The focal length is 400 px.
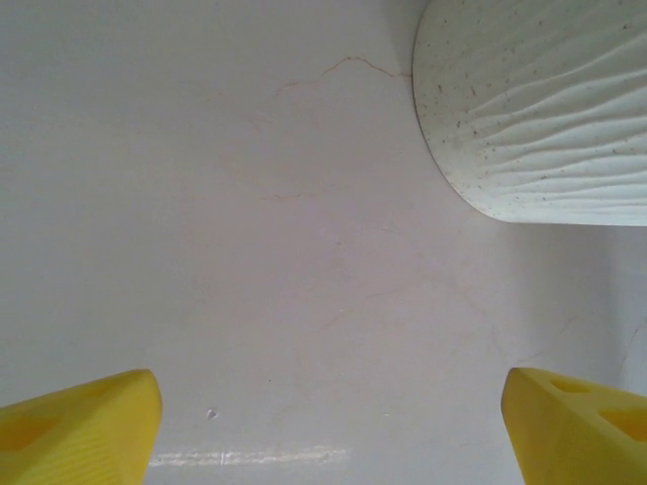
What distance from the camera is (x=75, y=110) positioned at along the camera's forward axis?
0.660ft

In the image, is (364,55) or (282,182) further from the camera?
(364,55)

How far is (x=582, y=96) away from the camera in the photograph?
18.8 cm

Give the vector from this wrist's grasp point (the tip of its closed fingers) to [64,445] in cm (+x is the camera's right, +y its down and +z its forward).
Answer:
(-4.3, -0.2, -3.1)

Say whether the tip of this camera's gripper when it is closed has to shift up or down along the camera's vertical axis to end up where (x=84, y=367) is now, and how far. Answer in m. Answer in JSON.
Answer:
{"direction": "down", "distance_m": 0.029}

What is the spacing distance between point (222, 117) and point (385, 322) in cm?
17.5

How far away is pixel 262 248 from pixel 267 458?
0.130 metres

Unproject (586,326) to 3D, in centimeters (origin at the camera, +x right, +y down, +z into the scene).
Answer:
(26.3, 8.5, 39.4)

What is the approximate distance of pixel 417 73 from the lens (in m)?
0.293

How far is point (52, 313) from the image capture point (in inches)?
7.71

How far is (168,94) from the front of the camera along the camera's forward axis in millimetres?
221

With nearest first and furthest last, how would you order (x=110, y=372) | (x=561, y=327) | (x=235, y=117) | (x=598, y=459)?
(x=598, y=459) → (x=110, y=372) → (x=235, y=117) → (x=561, y=327)

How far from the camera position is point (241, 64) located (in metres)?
0.240

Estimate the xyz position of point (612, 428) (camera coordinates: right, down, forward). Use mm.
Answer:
(47, 30, 64)

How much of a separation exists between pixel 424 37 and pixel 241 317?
236mm

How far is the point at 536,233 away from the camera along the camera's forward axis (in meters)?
0.359

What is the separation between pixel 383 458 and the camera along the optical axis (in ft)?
0.930

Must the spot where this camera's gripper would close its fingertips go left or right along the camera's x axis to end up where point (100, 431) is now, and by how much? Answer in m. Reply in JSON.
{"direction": "left", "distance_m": 0.042}

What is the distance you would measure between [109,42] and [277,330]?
18.6 centimetres

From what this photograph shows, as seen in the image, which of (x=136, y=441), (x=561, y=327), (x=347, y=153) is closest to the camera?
(x=136, y=441)

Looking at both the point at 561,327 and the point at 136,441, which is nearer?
the point at 136,441

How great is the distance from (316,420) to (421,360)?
92mm

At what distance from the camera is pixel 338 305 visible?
10.55 inches

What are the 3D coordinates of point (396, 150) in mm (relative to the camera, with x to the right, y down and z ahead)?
(53, -67, 290)

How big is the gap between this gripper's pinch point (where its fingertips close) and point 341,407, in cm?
19.1

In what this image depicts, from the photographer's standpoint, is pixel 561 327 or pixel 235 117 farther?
pixel 561 327

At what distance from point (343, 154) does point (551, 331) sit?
0.265 metres
